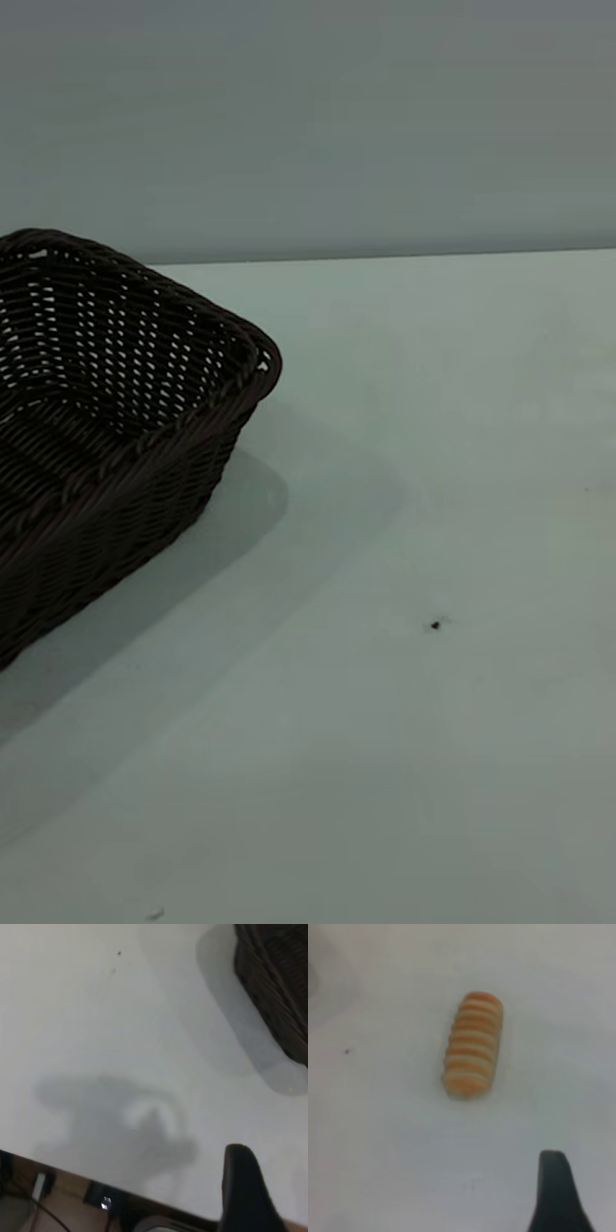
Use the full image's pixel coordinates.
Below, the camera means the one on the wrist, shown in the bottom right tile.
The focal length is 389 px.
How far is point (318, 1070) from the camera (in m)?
0.50
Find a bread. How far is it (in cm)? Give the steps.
Position in the image: (473, 1046)
Opposite edges: (447, 1041), (498, 1049)
Span in the image = √((498 − 447)² + (1049 − 1041)²) = 52 px
Actual span ≈ 6.5 cm
Distance from the camera = focal length × actual span ÷ span in the image = 389 × 6.5 ÷ 52 = 48.6 cm
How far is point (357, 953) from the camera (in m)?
0.58
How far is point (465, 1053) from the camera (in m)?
0.47
